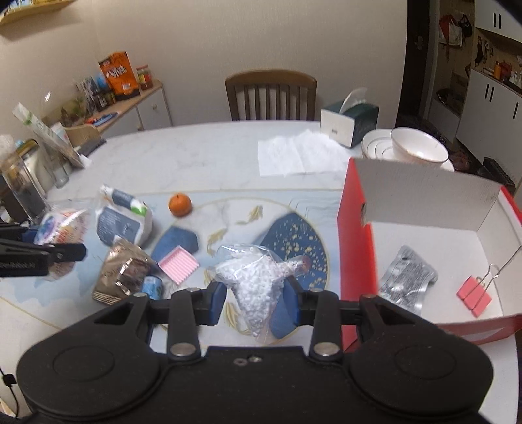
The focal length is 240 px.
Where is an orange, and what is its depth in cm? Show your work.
Position in the image: (180, 205)
Endpoints: (174, 194), (185, 215)
Apparent span = sqrt((185 - 174)^2 + (215 - 194)^2) = 24 px
True span ≈ 3.7 cm
Distance = focal length * true span / apparent span = 240 * 3.7 / 24 = 37.0 cm
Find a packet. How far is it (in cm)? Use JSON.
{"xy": [405, 281], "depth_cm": 24.9}
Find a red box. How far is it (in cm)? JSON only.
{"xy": [461, 221], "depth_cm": 29.6}
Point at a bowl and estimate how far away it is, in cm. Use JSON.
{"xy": [416, 146], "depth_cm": 37.1}
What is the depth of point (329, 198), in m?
0.387
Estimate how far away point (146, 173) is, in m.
0.493
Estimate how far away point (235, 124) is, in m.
0.615
